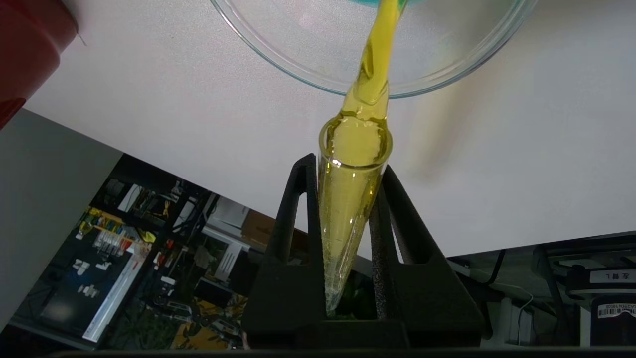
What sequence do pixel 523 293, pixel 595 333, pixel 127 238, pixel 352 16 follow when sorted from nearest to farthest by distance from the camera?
pixel 352 16, pixel 595 333, pixel 127 238, pixel 523 293

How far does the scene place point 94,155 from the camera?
736mm

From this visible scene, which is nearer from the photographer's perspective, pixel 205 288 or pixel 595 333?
pixel 595 333

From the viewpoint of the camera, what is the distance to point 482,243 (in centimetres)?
28.8

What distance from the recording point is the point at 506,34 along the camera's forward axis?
0.076m

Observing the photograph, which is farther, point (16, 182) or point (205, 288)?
point (205, 288)

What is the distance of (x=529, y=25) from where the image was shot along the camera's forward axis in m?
0.112

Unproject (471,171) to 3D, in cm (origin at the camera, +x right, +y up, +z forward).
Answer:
(9.7, 0.3, 19.8)

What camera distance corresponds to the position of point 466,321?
67mm

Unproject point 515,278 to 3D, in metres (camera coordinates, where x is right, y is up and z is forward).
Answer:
(1.370, -0.695, 2.173)

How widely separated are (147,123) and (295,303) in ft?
1.034

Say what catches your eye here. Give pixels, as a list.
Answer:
- round glass beaker (447, 64)
- yellow tube (355, 199)

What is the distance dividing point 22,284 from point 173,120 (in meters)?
0.678

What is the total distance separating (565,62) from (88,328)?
12.412 ft

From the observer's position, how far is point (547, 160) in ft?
0.542

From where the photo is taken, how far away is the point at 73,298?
121.98 inches

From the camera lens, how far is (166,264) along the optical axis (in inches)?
81.26

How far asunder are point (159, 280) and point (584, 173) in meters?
2.595
